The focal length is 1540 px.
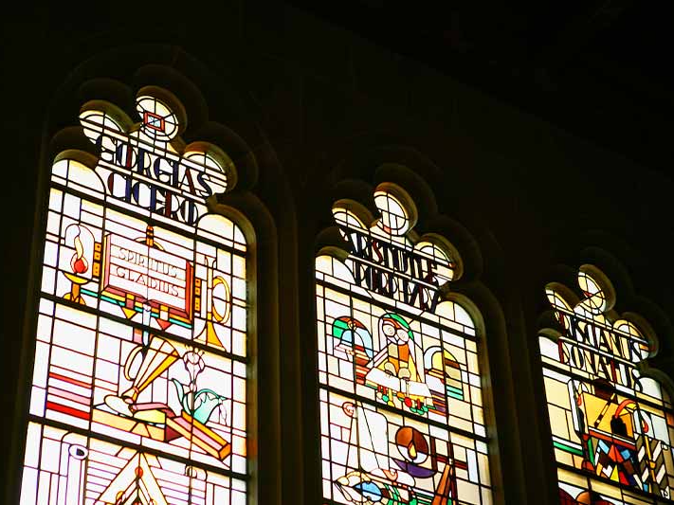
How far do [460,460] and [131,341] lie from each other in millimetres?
2284

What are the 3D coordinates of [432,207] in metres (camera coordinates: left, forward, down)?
(-0.67, 10.70, -0.31)

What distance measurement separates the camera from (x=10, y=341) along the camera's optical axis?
7959 millimetres

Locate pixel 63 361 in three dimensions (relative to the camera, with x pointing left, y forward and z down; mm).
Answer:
(1483, 8328, 590)

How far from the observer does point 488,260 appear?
35.2 feet

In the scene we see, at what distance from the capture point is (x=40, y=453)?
7.93 meters

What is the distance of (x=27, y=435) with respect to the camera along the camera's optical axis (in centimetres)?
794

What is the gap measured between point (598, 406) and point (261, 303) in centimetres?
271

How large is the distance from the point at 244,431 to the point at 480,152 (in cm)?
341

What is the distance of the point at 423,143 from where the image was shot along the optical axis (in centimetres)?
1093

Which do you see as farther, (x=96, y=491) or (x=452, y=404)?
(x=452, y=404)

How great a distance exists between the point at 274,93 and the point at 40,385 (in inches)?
118

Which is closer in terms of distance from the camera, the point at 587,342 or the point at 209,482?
the point at 209,482

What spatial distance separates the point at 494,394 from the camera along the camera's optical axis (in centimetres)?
1000

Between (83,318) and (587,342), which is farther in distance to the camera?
(587,342)

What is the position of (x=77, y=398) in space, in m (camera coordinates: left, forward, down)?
(1.39, 8.24, 0.78)

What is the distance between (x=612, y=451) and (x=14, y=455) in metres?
4.44

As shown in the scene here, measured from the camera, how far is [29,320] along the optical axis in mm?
8181

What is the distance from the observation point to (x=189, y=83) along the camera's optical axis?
32.6 ft

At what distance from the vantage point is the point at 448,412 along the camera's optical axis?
9.74 meters

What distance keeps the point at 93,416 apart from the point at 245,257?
5.75 ft
